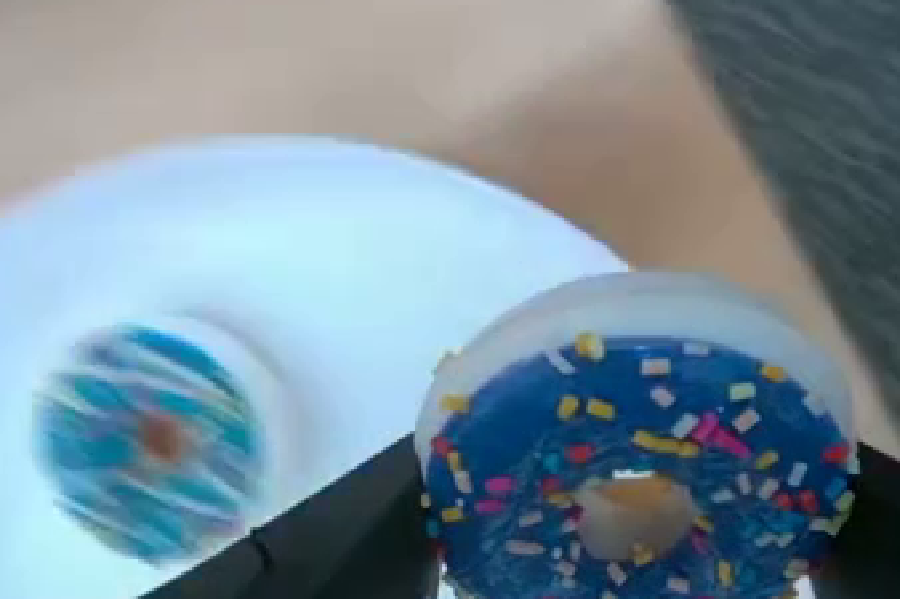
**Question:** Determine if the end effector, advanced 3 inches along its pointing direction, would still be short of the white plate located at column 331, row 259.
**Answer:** No.

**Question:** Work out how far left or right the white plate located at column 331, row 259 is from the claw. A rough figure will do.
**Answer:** Left by 2 inches.

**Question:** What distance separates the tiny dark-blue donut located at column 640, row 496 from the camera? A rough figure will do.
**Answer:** 4 inches.

